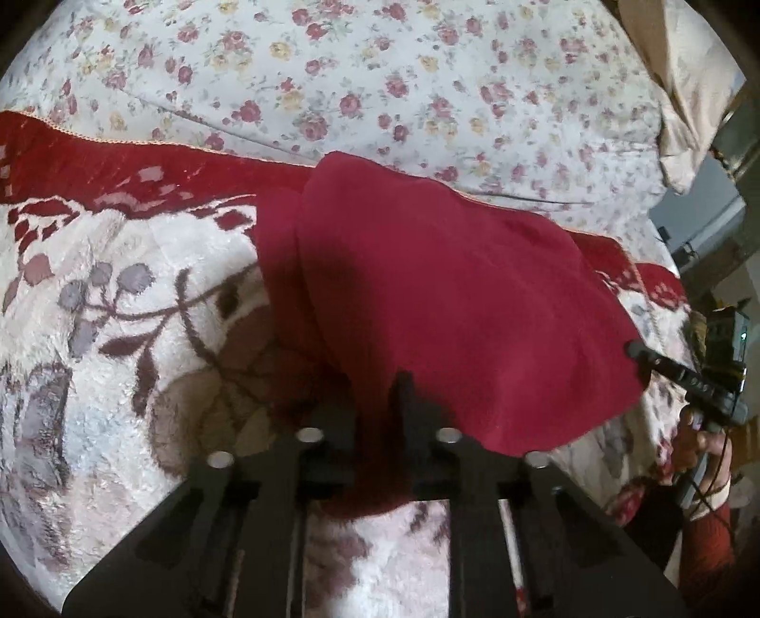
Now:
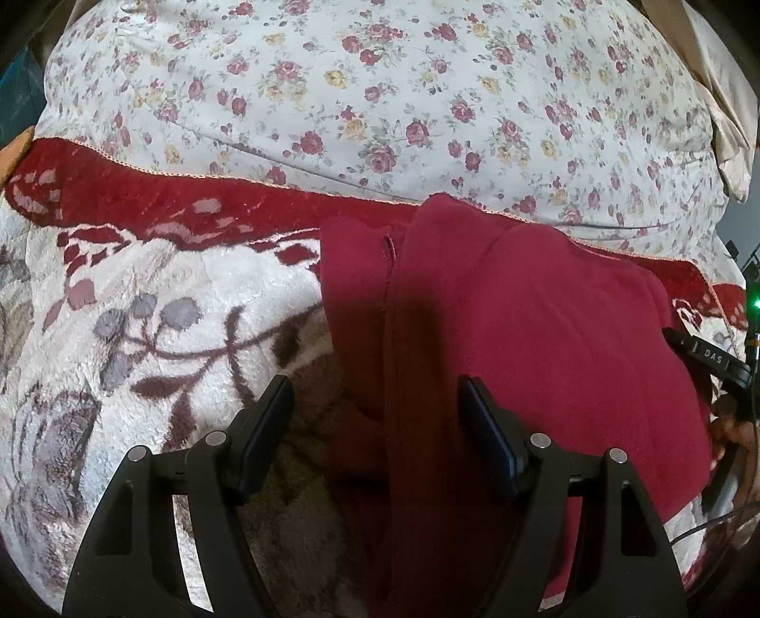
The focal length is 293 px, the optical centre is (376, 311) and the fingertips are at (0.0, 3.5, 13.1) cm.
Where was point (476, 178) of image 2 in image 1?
[402, 148]
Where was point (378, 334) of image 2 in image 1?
[301, 290]
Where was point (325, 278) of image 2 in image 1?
[260, 242]
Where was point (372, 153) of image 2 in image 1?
[305, 122]
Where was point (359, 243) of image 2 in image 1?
[286, 210]
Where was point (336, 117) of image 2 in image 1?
[275, 88]
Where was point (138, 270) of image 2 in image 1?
[93, 241]
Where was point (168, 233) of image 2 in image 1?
[117, 203]
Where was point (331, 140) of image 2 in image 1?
[269, 109]
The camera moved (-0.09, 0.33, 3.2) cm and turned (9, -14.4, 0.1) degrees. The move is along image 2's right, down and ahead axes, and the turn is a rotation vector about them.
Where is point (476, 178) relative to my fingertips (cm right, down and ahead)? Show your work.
Match in image 1: (402, 148)
Lens distortion: too large to triangulate
Estimated depth ≈ 29.2 cm
Right of the camera ≈ 11.2 cm
Down from the camera ≈ -14.9 cm
Offset = (right, down, depth) - fingertips = (11.2, -14.9, 29.2) - (0.0, 3.5, 13.1) = (11.2, -18.4, 16.1) cm
Between the fingers? no
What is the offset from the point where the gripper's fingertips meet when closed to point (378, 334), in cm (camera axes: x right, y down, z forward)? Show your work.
Match in image 1: (301, 290)
Lens distortion: small
With the camera's turn undone = (301, 290) rotated by (-9, 14.4, -0.1) degrees = (376, 336)
Disparity in x = 376 - 378 = -2 px, too small to triangulate
Estimated depth ≈ 14.4 cm
Right of the camera = (x - centre x) × depth / focal length = (378 - 376) × 14.4 / 293 = 0.1 cm
Down from the camera = (y - centre y) × depth / focal length = (334 - 311) × 14.4 / 293 = 1.1 cm
Offset = (right, down, depth) - fingertips = (0.1, 1.1, 14.4) - (0.0, 3.5, 13.1) = (0.1, -2.4, 1.3) cm
Between the fingers? no
